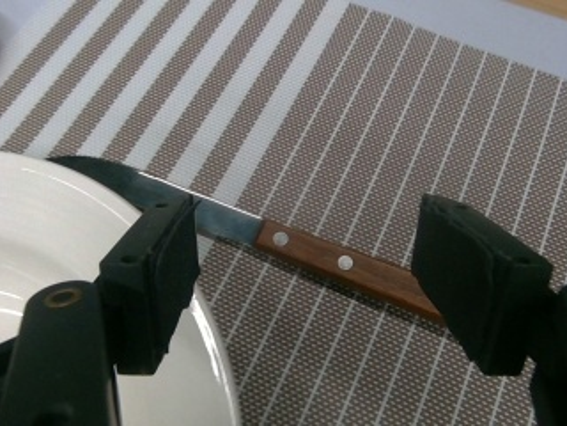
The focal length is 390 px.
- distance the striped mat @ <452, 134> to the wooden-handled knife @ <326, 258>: 9 centimetres.
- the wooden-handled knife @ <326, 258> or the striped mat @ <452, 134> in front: The wooden-handled knife.
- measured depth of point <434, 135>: 18 centimetres.
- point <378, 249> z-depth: 17 centimetres.
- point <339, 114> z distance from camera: 19 centimetres.
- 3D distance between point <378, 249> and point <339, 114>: 7 centimetres.
